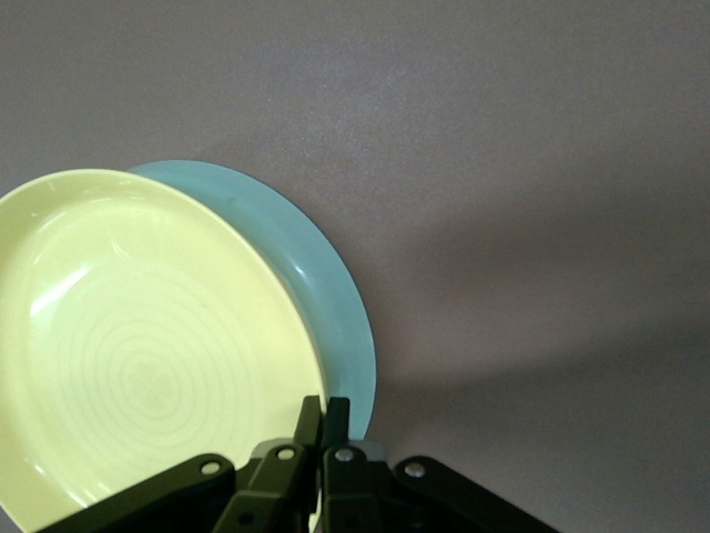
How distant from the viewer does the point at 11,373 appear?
0.706 feet

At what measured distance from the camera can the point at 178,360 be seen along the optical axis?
0.193 meters

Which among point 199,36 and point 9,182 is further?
point 9,182

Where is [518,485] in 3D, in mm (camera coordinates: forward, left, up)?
(181, -68, -92)

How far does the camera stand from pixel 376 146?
17.2cm

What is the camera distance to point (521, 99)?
0.507 feet

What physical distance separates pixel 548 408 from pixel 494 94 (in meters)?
0.124

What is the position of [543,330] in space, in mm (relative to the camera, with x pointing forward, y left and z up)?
(167, -72, -24)

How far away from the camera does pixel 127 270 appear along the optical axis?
19.0 cm

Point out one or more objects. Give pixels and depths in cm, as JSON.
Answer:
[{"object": "yellow plate", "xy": [133, 345], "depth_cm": 19.9}, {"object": "green plate", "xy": [322, 289], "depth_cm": 17.7}]

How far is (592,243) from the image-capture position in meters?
0.157

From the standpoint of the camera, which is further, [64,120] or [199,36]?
[64,120]

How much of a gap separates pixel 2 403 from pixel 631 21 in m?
0.317

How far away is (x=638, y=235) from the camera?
15.2cm

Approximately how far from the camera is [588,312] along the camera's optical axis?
161 mm

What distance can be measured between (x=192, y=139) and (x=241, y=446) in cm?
14.0

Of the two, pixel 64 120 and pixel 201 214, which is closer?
pixel 201 214

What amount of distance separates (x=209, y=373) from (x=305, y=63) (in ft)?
0.453
